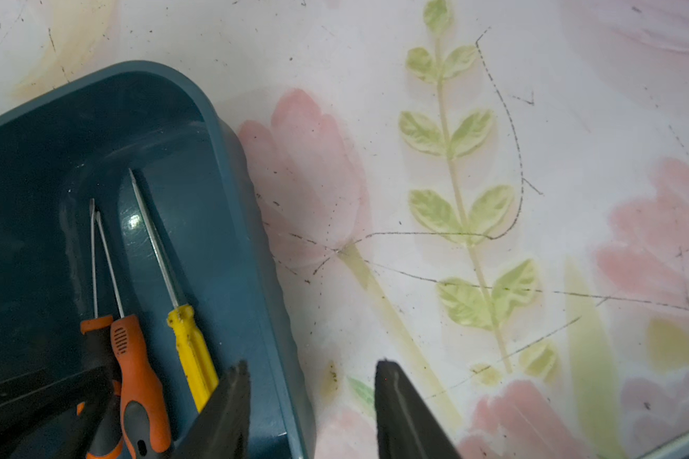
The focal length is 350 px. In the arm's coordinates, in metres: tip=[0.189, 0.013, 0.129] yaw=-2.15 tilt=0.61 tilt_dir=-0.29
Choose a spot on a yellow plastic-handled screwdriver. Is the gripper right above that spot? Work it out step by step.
Yellow plastic-handled screwdriver: at (193, 351)
Spot straight below the gripper: (350, 298)
Error right in the image: about -0.093 m
Error up in the image: about -0.031 m
Image right, in the arm's axes = (cos(yaw), sin(yaw)) = (cos(-2.15), sin(-2.15)) = (-0.547, -0.837)
Image up, in the arm's axes = (-sin(yaw), cos(yaw)) = (0.837, -0.547)
Move = error right * image right + error up * image up = -0.093 * (-0.547, -0.837) + (-0.031) * (0.837, -0.547) = (0.025, 0.095) m
Target = tip + move = (0.189, 0.013) + (0.025, 0.095) = (0.214, 0.108) m
Distance to move = sqrt(0.025^2 + 0.095^2) = 0.098 m
Lined up (within 0.02 m)? 0.098 >= 0.02, so no
